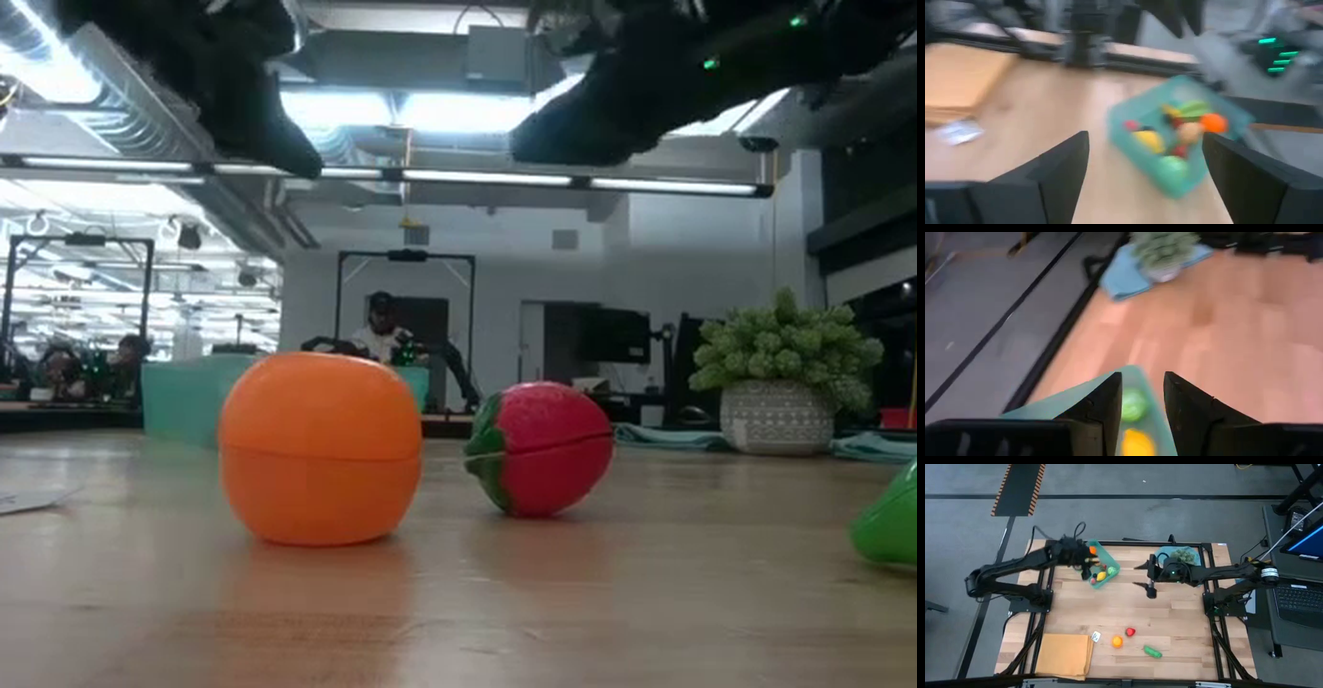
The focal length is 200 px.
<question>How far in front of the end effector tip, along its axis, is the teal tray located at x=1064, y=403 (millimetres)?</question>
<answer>about 167 millimeters</answer>
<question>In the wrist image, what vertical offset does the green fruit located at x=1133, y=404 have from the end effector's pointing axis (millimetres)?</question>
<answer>down 125 millimeters</answer>
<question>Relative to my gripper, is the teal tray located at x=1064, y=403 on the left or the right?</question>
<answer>left</answer>
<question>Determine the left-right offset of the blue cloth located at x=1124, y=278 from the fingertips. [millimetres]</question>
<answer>left 16 millimeters</answer>
